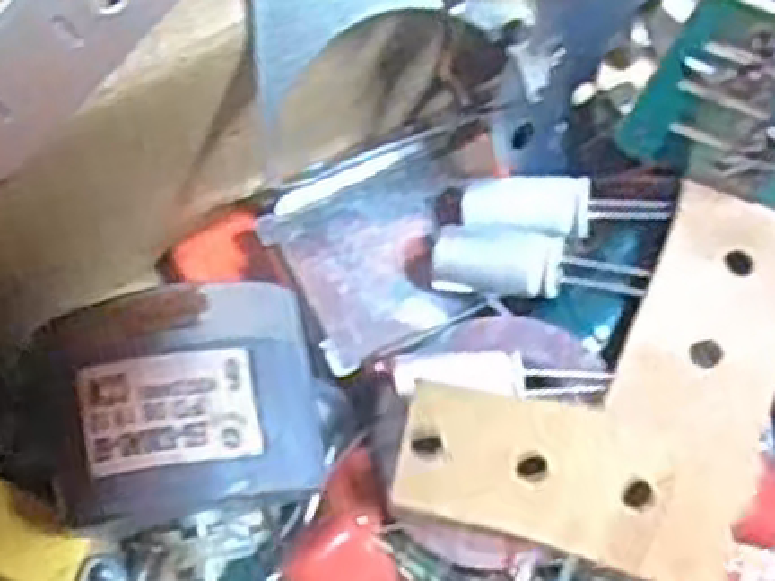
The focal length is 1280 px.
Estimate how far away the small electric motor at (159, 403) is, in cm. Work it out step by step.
Opposite edges: (41, 433), (317, 377)
Physical size ≈ 3.3 cm
Size in the image = √((317 - 41)² + (433 - 377)²) = 282 px
Depth = focal length · physical size / size in the image = 1280 · 3.3 / 282 = 15.0 cm
